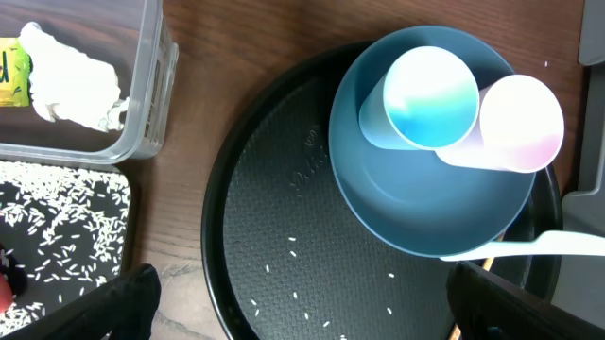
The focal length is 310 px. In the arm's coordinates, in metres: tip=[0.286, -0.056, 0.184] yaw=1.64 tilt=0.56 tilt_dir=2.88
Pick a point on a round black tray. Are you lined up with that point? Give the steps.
Round black tray: at (274, 201)
Spot straight below the gripper: (261, 220)
Offset right in the picture ≈ 0.011 m
Offset up in the picture ≈ 0.018 m
Picture right, in the arm's axes = (cos(yaw), sin(yaw)) = (cos(1.64), sin(1.64)) = (-0.069, 0.998)
Picture up, in the arm's axes = (-sin(yaw), cos(yaw)) = (-0.998, -0.069)
Move = offset right × picture right + offset up × picture up = 0.011 × (-0.069, 0.998) + 0.018 × (-0.998, -0.069) = (-0.019, 0.010) m
Goal = tip + move = (0.286, -0.056) + (-0.019, 0.010) = (0.267, -0.046) m
Length of the move = √((-0.019)² + 0.010²) = 0.021 m
Lined up (within 0.02 m)? 0.021 ≥ 0.02, so no
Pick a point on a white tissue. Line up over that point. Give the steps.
White tissue: at (74, 90)
Spot straight below the gripper: (261, 220)
Offset right in the picture ≈ -0.148 m
Offset up in the picture ≈ 0.103 m
Picture right, in the arm's axes = (cos(yaw), sin(yaw)) = (cos(1.64), sin(1.64)) = (-0.069, 0.998)
Picture up, in the arm's axes = (-sin(yaw), cos(yaw)) = (-0.998, -0.069)
Move = offset right × picture right + offset up × picture up = -0.148 × (-0.069, 0.998) + 0.103 × (-0.998, -0.069) = (-0.093, -0.155) m
Goal = tip + move = (0.286, -0.056) + (-0.093, -0.155) = (0.193, -0.211) m
Length of the move = √((-0.093)² + (-0.155)²) = 0.181 m
Lined up to begin with (within 0.02 m)? 0.181 ≥ 0.02, so no
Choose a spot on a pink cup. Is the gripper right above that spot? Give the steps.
Pink cup: at (513, 142)
Spot straight below the gripper: (261, 220)
Offset right in the picture ≈ 0.184 m
Offset up in the picture ≈ 0.067 m
Picture right, in the arm's axes = (cos(yaw), sin(yaw)) = (cos(1.64), sin(1.64)) = (-0.069, 0.998)
Picture up, in the arm's axes = (-sin(yaw), cos(yaw)) = (-0.998, -0.069)
Move = offset right × picture right + offset up × picture up = 0.184 × (-0.069, 0.998) + 0.067 × (-0.998, -0.069) = (-0.080, 0.179) m
Goal = tip + move = (0.286, -0.056) + (-0.080, 0.179) = (0.206, 0.123) m
Length of the move = √((-0.080)² + 0.179²) = 0.196 m
Lined up (within 0.02 m)? 0.196 ≥ 0.02, so no
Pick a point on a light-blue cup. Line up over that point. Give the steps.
Light-blue cup: at (419, 111)
Spot straight below the gripper: (261, 220)
Offset right in the picture ≈ 0.130 m
Offset up in the picture ≈ 0.097 m
Picture right, in the arm's axes = (cos(yaw), sin(yaw)) = (cos(1.64), sin(1.64)) = (-0.069, 0.998)
Picture up, in the arm's axes = (-sin(yaw), cos(yaw)) = (-0.998, -0.069)
Move = offset right × picture right + offset up × picture up = 0.130 × (-0.069, 0.998) + 0.097 × (-0.998, -0.069) = (-0.106, 0.123) m
Goal = tip + move = (0.286, -0.056) + (-0.106, 0.123) = (0.180, 0.067) m
Length of the move = √((-0.106)² + 0.123²) = 0.162 m
Lined up to begin with (within 0.02 m)? 0.162 ≥ 0.02, so no
